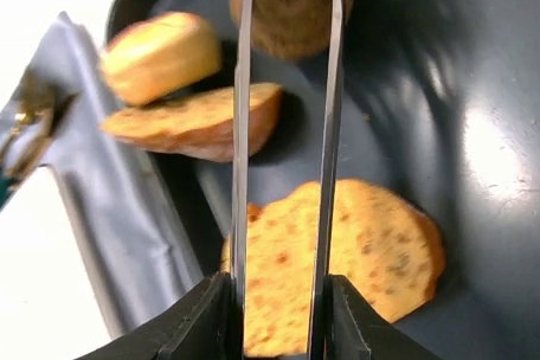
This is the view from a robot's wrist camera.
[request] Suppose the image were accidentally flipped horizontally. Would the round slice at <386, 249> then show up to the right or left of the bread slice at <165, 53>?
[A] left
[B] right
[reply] A
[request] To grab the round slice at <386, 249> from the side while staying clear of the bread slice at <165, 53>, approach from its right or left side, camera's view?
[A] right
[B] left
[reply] A
